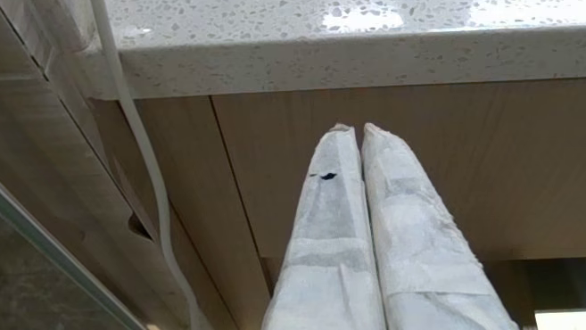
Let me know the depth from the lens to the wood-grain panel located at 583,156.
427 millimeters
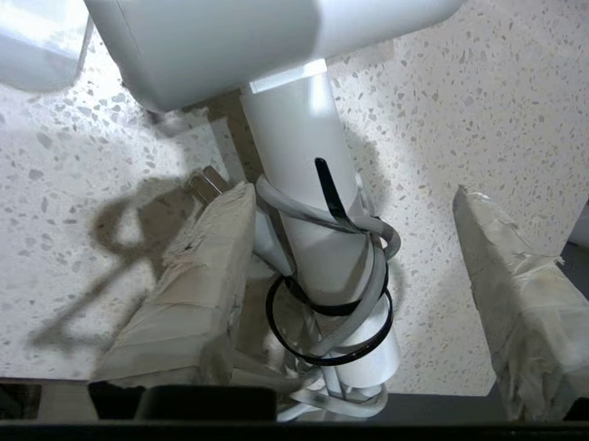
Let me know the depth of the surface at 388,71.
202 millimeters
